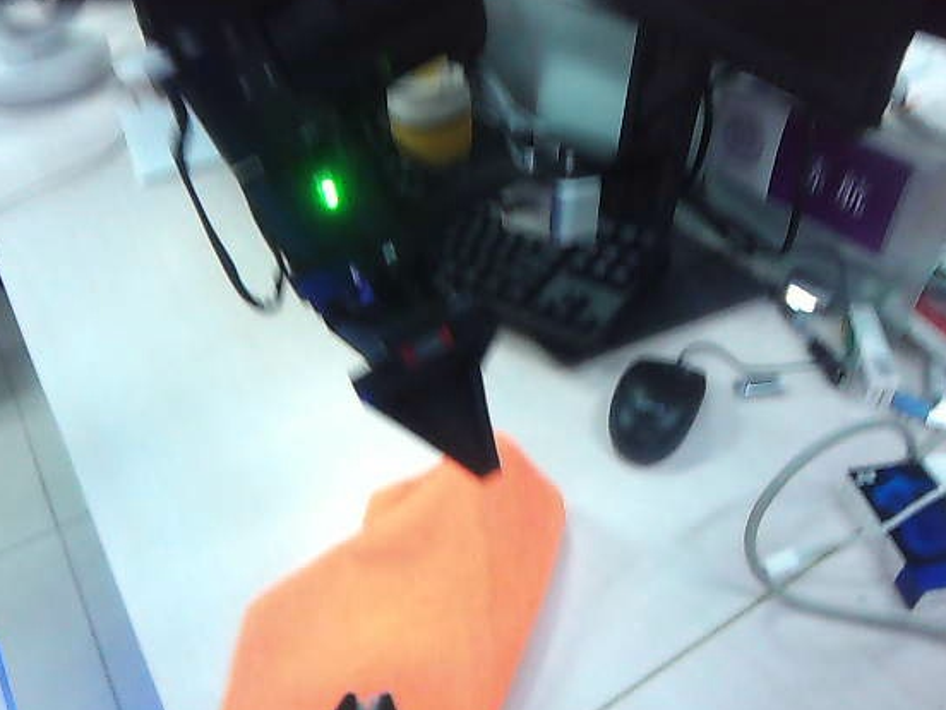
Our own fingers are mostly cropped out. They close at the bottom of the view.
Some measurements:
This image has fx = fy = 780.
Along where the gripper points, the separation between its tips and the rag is 286 millimetres.
